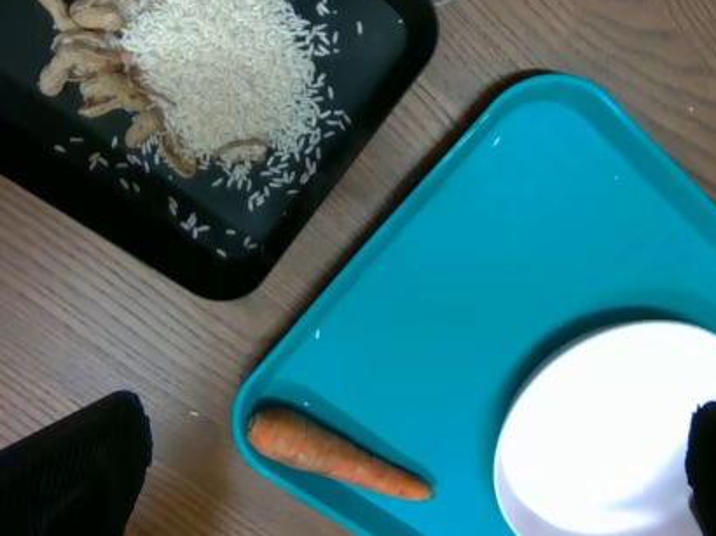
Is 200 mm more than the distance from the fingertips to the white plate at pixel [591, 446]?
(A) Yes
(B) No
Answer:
(B) No
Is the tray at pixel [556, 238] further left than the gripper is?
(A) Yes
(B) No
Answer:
(B) No
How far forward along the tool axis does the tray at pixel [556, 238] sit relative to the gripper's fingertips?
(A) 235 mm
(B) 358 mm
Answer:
(A) 235 mm
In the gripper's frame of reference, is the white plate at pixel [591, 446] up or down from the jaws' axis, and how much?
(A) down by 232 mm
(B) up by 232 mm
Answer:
(A) down by 232 mm
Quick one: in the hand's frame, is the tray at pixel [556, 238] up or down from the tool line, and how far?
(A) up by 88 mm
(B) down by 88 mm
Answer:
(B) down by 88 mm
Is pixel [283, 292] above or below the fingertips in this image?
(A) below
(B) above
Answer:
(B) above
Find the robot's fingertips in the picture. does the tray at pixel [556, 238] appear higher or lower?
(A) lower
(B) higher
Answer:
(B) higher
